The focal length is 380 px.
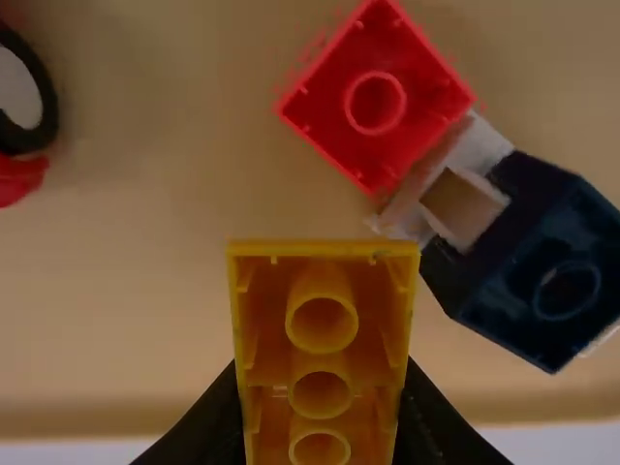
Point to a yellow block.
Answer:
(322, 363)

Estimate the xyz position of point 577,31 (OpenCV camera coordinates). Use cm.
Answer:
(7.0, -5.6, 10.2)

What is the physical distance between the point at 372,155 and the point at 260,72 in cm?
3.7

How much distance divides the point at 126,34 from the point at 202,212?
0.160ft

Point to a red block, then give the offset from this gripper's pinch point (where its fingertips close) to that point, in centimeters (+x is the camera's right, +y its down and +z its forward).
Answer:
(417, 92), offset (2.2, -6.7, -0.9)

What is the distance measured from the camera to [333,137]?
87 millimetres

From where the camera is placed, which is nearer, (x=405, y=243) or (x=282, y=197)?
(x=405, y=243)

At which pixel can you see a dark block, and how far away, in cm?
(538, 256), 7.6 cm

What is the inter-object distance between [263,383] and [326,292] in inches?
0.89

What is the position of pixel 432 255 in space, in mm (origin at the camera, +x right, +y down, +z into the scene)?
(30, 5, 99)

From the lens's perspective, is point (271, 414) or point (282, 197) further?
point (282, 197)

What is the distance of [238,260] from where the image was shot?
65 mm

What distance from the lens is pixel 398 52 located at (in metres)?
0.082

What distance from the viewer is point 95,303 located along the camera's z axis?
0.398 feet

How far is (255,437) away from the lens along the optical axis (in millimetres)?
78

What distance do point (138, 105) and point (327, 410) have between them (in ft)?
0.286

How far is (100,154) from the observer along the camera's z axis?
0.102 m

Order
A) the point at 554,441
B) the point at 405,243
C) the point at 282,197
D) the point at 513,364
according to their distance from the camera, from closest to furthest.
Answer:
the point at 405,243
the point at 282,197
the point at 513,364
the point at 554,441

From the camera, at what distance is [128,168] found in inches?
4.11

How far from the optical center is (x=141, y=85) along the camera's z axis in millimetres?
96
